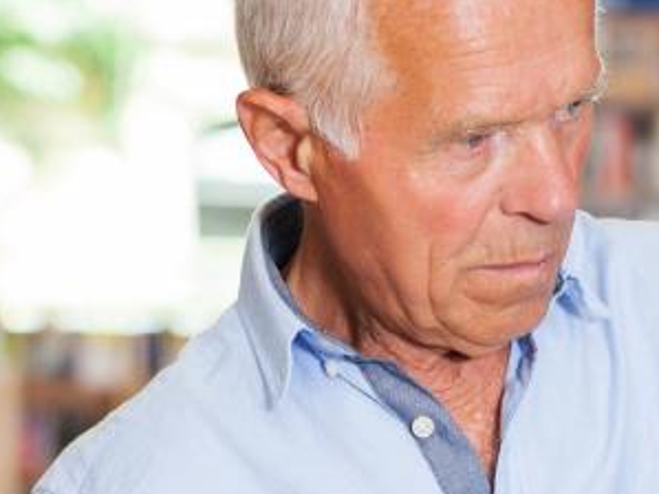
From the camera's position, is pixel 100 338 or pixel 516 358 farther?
pixel 100 338

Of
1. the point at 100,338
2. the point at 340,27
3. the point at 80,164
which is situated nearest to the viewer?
the point at 340,27

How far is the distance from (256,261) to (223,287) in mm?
7343

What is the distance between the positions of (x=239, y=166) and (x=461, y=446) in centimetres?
742

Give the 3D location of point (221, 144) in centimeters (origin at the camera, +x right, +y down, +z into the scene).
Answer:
(-42, -41, 895)

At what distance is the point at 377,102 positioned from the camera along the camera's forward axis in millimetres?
1484

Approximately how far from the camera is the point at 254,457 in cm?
155

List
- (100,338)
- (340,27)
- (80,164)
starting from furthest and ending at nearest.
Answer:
(80,164) → (100,338) → (340,27)

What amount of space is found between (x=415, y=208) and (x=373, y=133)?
6 cm

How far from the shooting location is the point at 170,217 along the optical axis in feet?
29.7

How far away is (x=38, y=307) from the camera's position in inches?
358

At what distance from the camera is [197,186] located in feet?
29.3

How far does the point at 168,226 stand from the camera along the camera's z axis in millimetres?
9058

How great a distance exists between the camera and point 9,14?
915 centimetres

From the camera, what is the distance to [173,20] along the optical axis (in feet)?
29.6

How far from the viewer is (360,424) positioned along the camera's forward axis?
1552mm

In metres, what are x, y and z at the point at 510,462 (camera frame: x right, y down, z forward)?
(0.12, 0.15, 1.53)

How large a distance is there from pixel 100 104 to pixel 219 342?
25.1 ft

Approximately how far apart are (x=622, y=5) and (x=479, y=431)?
6.90 metres

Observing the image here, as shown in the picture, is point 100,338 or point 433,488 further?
point 100,338

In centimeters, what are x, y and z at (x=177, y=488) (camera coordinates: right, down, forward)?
(-10, 16, 154)

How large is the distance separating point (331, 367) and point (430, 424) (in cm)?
8

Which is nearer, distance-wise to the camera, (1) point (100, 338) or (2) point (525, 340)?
(2) point (525, 340)
